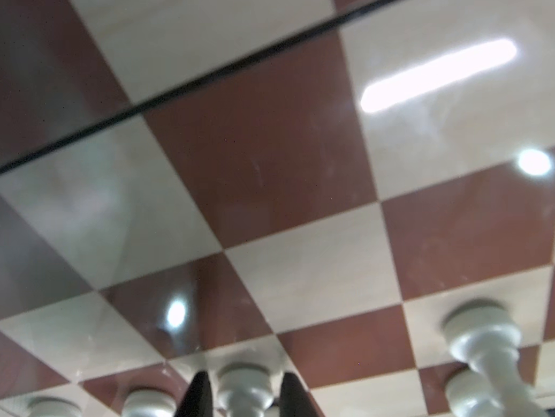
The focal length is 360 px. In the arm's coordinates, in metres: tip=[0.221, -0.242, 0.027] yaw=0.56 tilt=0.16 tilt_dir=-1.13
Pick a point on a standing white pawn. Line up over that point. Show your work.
Standing white pawn: pixel (243, 403)
Spot straight below the gripper: (241, 379)
Error right in the picture ≈ 0.001 m
Error up in the picture ≈ -0.006 m
Picture right, in the arm's axes = (cos(yaw), sin(yaw)) = (cos(0.56), sin(0.56)) = (0.847, 0.531)
Picture up, in the arm's axes = (-sin(yaw), cos(yaw)) = (-0.531, 0.847)
Move = error right * picture right + error up * picture up = 0.001 * (0.847, 0.531) + (-0.006) * (-0.531, 0.847) = (0.004, -0.005) m
Goal = tip + move = (0.221, -0.242) + (0.004, -0.005) = (0.225, -0.247) m
Distance to move = sqrt(0.004^2 + (-0.005)^2) = 0.006 m
Lined up already (within 0.02 m)? 0.006 < 0.02, so yes
